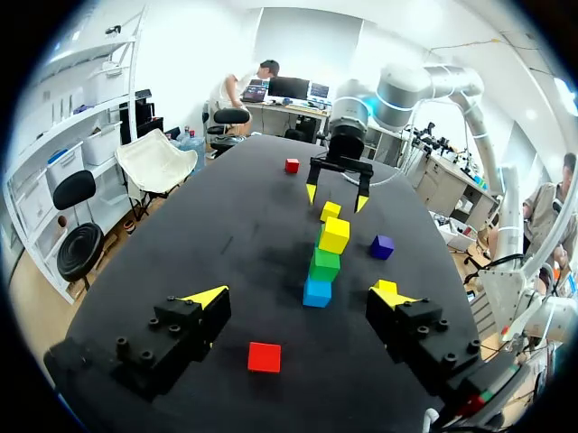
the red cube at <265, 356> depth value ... 5.8 inches.
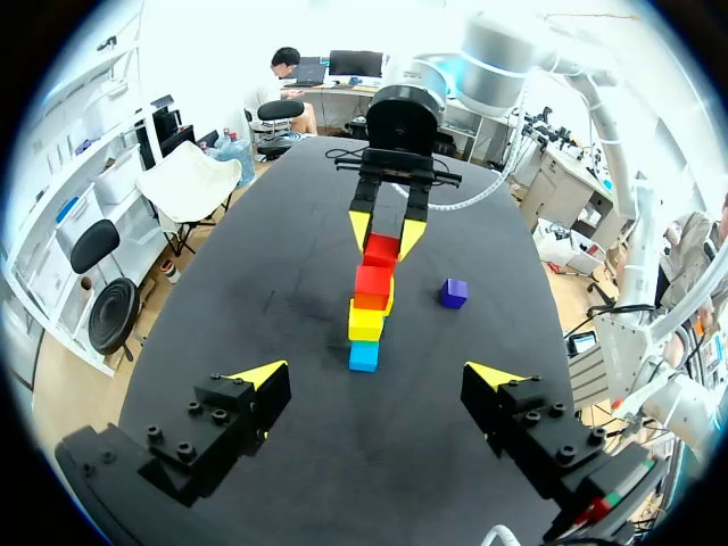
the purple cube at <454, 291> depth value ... 12.8 inches.
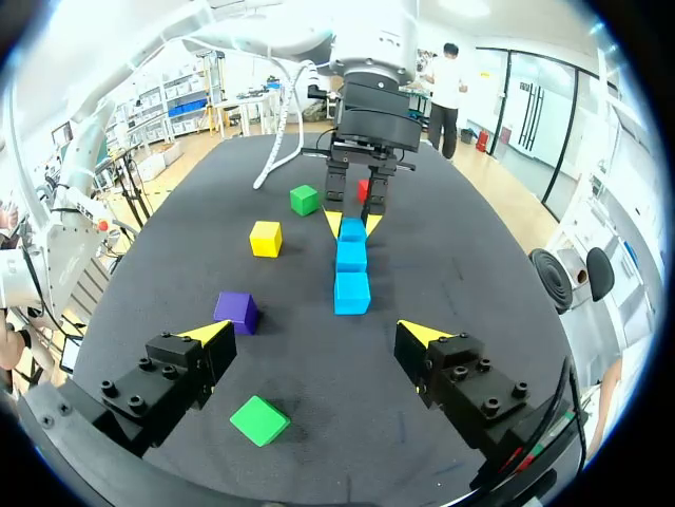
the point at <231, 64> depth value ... 110.8 inches.
